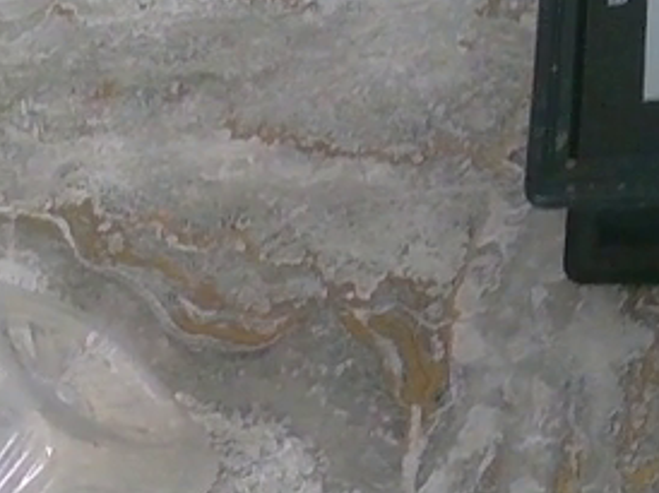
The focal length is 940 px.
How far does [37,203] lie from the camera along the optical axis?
0.261 metres

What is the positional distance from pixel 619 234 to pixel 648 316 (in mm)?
17

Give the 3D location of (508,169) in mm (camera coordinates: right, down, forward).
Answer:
(39, -17, 208)

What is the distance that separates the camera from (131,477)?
0.172 metres

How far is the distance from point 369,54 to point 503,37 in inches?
1.31

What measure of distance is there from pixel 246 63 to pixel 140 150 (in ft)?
0.120

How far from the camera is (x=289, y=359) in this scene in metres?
0.212

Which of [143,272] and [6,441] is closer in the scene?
[6,441]

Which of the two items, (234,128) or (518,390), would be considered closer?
(518,390)

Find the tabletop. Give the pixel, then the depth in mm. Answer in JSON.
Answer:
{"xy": [467, 301], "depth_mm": 200}

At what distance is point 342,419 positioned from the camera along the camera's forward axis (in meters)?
0.201

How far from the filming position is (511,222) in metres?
0.203

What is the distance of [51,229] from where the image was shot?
255mm

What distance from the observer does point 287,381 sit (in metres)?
0.210

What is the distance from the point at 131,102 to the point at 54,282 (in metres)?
0.055

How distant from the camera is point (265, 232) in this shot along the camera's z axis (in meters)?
0.227

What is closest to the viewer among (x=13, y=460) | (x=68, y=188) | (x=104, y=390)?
(x=13, y=460)

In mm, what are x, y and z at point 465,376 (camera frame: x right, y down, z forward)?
(28, 27, 195)
